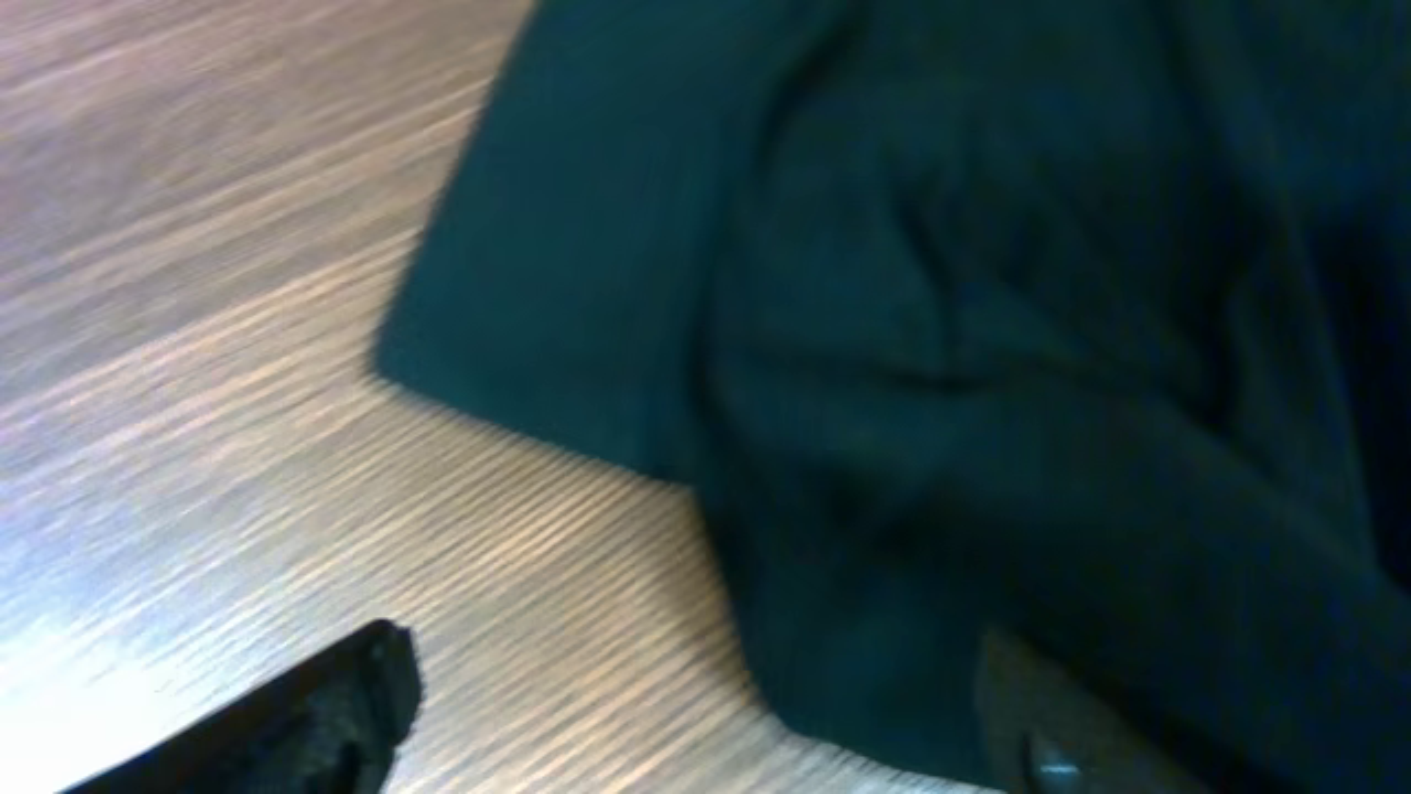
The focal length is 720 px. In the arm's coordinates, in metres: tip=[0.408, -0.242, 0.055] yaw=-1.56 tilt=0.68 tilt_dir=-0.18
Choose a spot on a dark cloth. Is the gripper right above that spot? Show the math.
Dark cloth: pixel (922, 267)
Where the gripper would land: (656, 622)
Error right in the picture ≈ 0.066 m
Error up in the picture ≈ 0.085 m
Picture right, in the arm's axes = (cos(yaw), sin(yaw)) = (cos(-1.56), sin(-1.56)) = (0.011, -1.000)
Picture up, in the arm's axes = (-sin(yaw), cos(yaw)) = (1.000, 0.011)
Move = error right × picture right + error up × picture up = 0.066 × (0.011, -1.000) + 0.085 × (1.000, 0.011) = (0.086, -0.065) m
Target = tip + move = (0.408, -0.242) + (0.086, -0.065) = (0.494, -0.307) m
Distance to move = √(0.086² + (-0.065)²) = 0.108 m
Lined up (within 0.02 m)? 0.108 ≥ 0.02, so no
